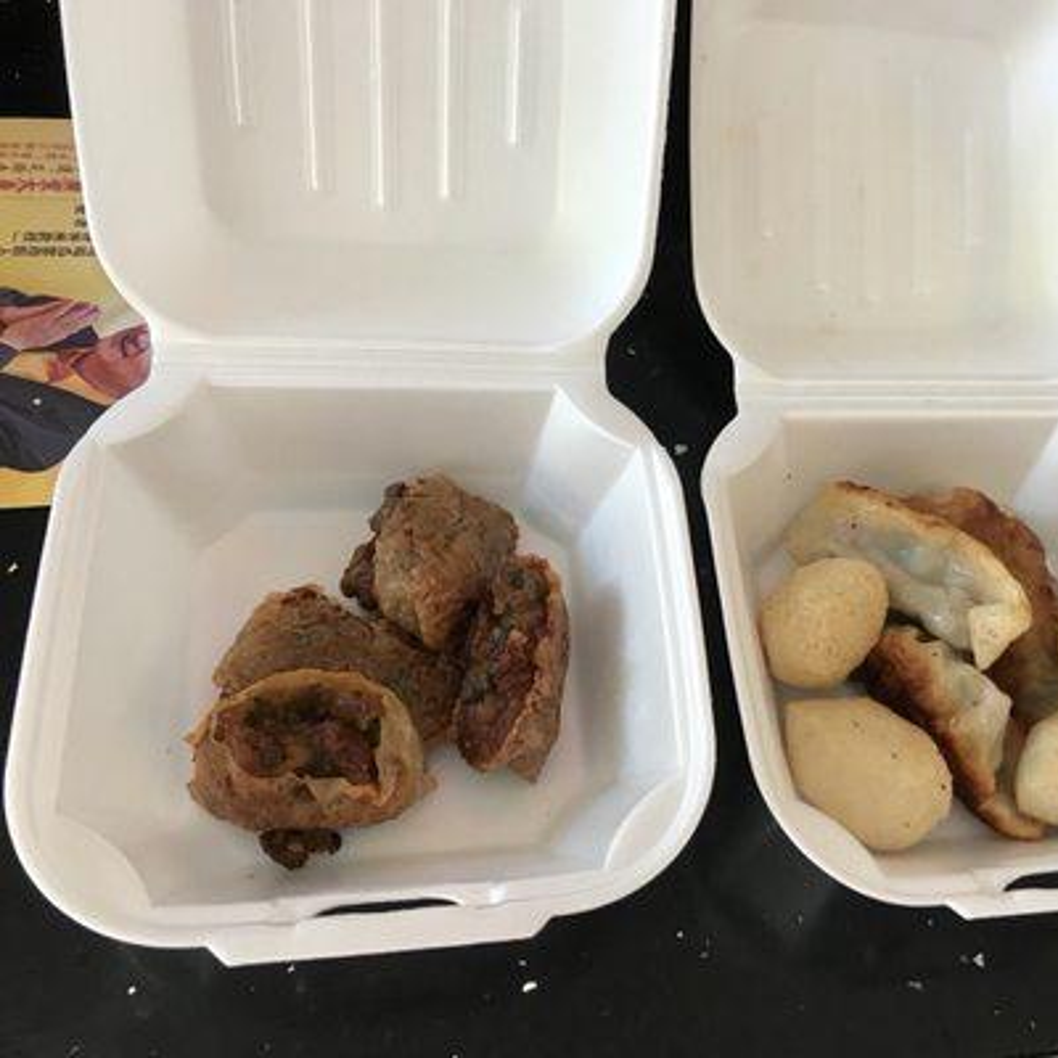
Prompt: How far away does the vent hole in container @ (384, 908) sit from the point where this was shot?
Response: roughly 38.4 centimetres

Prompt: Is the fried dumpling @ (339, 651) the larger one, or is the vent hole in container @ (384, 908)?
Response: the fried dumpling

Prompt: Can you estimate how long the round fish ball @ (866, 771) is?
Response: roughly 3.9 centimetres

